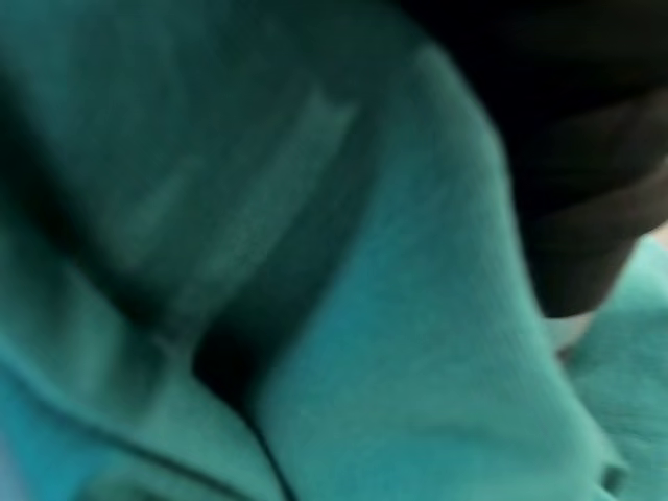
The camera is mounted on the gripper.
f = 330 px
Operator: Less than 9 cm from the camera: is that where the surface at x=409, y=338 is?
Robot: yes
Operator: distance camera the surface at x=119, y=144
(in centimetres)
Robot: 6.6
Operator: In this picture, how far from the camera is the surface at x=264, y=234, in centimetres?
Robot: 7.3
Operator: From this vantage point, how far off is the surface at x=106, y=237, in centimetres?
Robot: 6.9
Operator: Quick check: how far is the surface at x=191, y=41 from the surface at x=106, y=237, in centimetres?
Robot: 4.2
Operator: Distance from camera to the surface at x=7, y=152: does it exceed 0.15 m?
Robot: no
